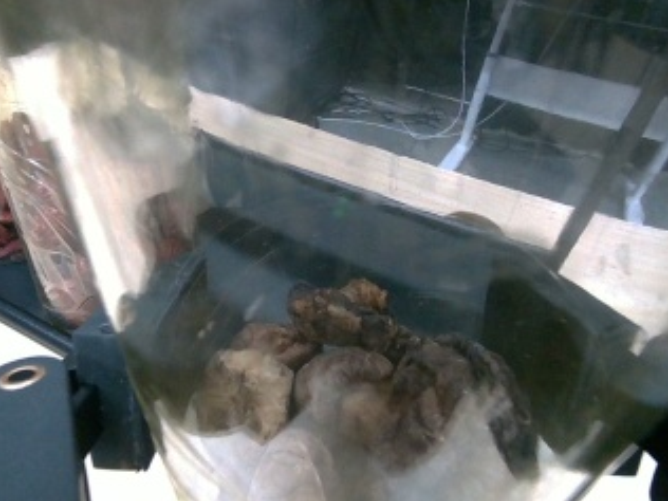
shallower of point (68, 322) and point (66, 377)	Point (66, 377).
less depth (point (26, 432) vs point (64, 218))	Point (26, 432).
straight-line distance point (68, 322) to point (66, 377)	15.0 cm.
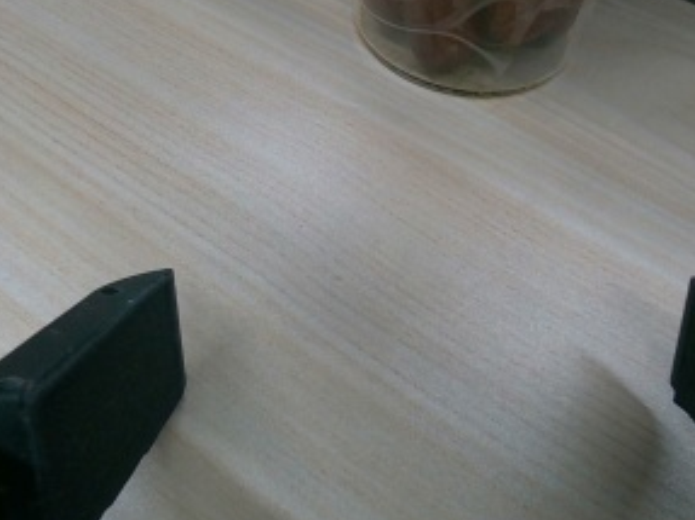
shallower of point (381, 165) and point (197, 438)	Point (197, 438).
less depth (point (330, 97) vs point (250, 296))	Point (250, 296).
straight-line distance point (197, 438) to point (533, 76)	11.6 cm.
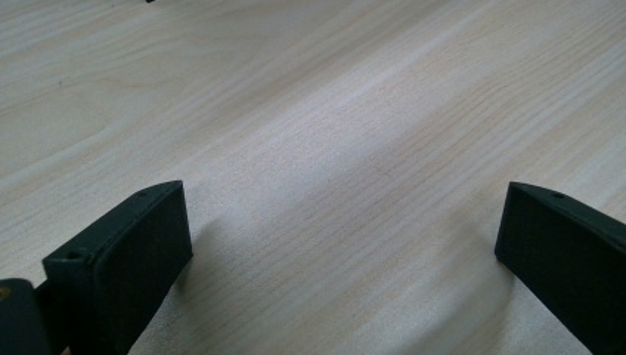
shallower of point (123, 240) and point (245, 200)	Point (123, 240).
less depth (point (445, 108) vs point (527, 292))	Point (527, 292).
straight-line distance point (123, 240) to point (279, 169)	6.1 cm.
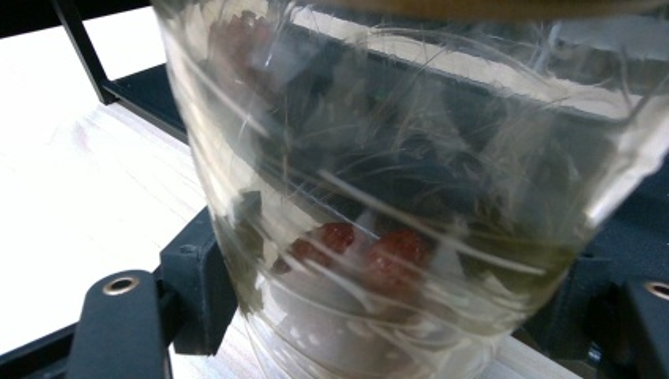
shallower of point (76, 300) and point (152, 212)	Point (76, 300).
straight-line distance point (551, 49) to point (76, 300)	29.6 cm.
